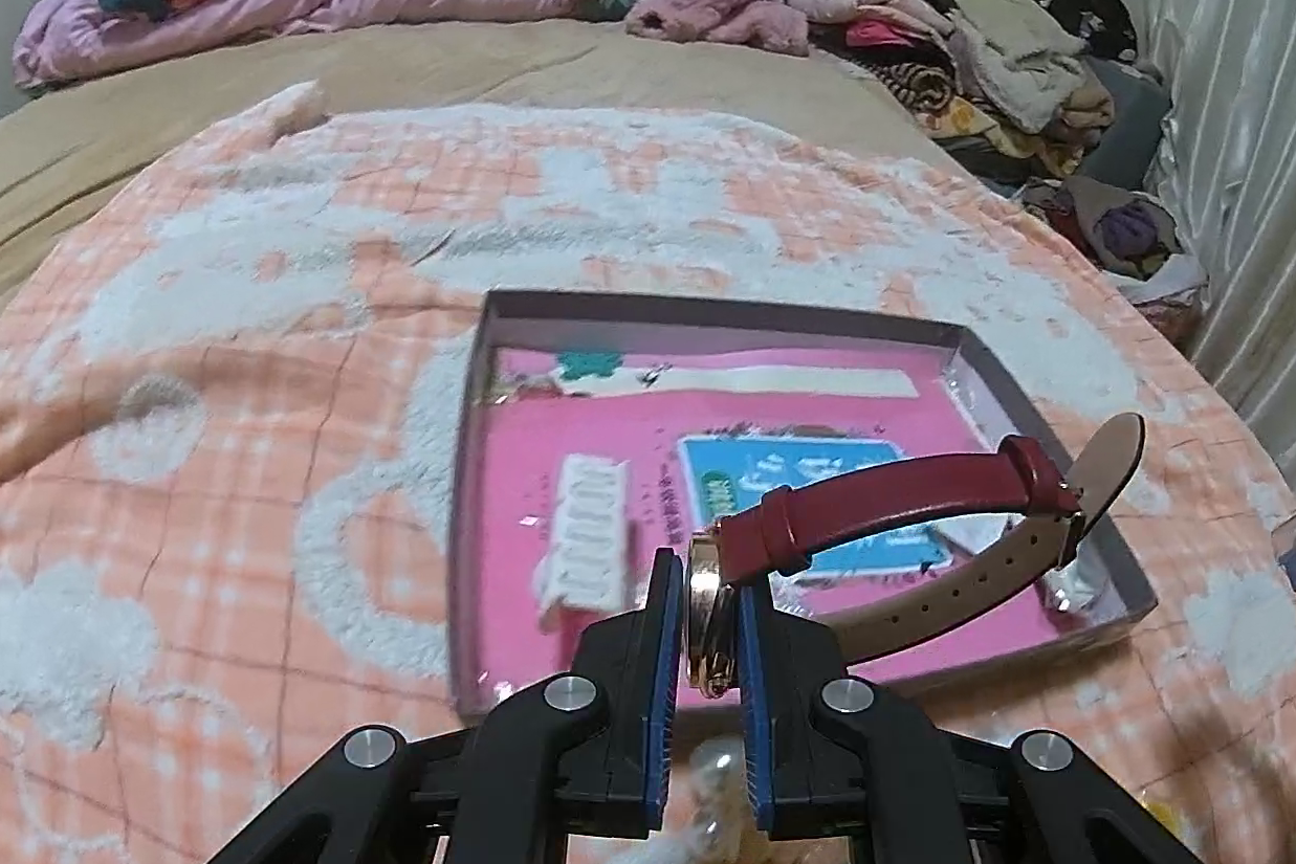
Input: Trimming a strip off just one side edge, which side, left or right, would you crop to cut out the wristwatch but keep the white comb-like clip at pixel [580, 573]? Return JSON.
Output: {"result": "right"}
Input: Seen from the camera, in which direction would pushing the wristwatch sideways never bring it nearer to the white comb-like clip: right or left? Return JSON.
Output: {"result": "right"}
